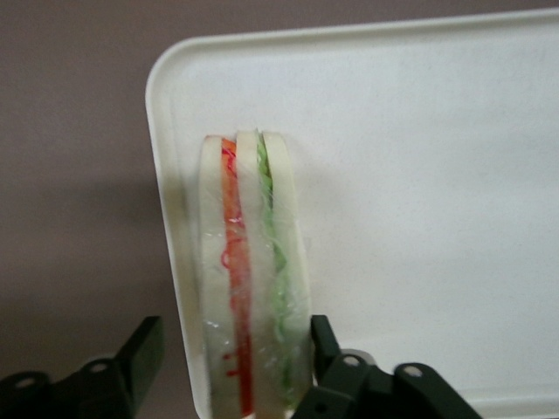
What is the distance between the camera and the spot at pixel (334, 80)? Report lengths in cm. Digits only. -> 20.4
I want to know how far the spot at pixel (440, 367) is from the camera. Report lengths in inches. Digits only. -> 9.7
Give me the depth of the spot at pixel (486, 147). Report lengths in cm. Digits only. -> 21.4
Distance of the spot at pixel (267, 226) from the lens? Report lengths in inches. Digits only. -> 5.8
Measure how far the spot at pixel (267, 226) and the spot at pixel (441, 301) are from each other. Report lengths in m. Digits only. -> 0.158
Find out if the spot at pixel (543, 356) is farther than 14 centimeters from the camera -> Yep
